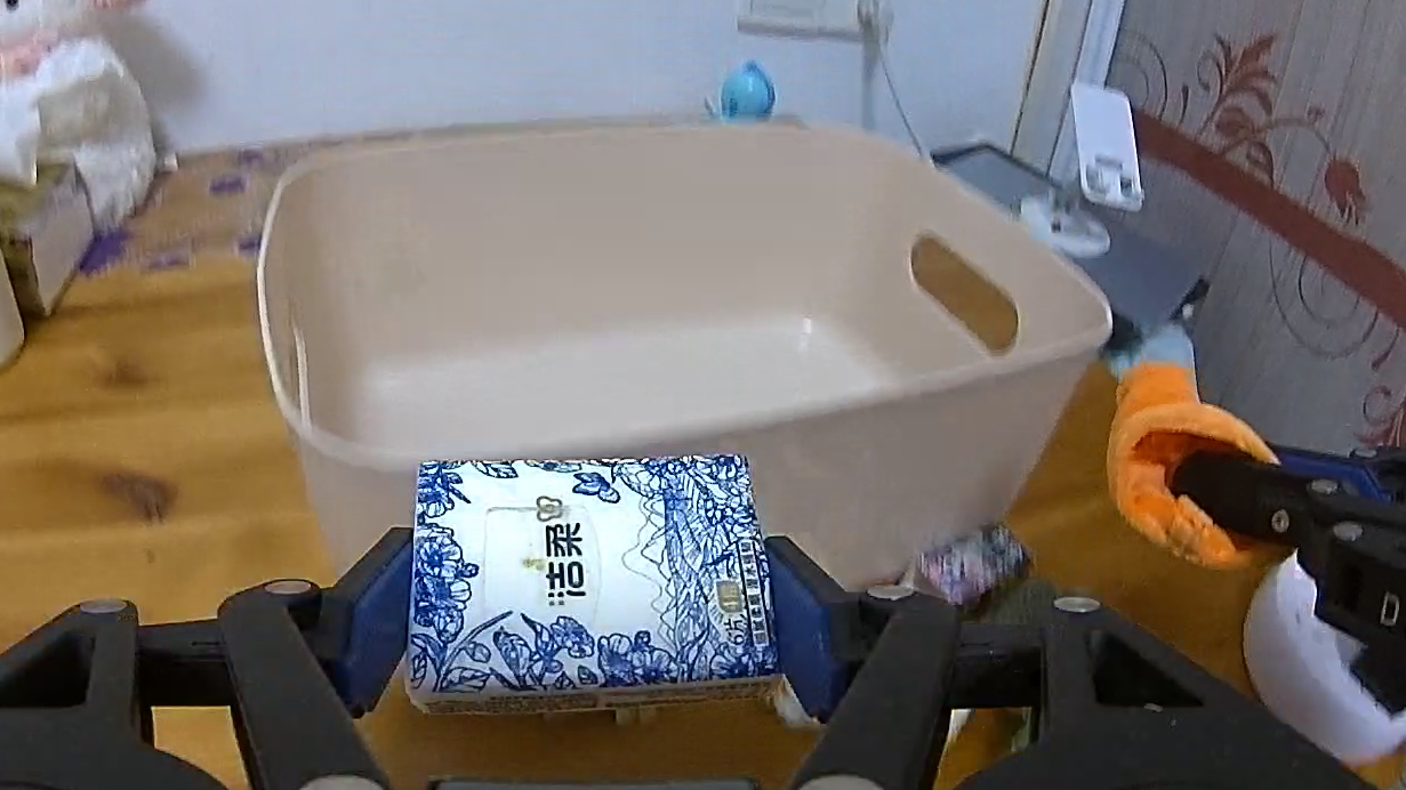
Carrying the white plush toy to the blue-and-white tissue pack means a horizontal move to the right in the frame.
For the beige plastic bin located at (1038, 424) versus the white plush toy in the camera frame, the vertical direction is down.
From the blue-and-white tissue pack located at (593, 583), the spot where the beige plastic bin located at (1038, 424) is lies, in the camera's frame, 16.0 cm right, 0.9 cm up and 14.2 cm forward.
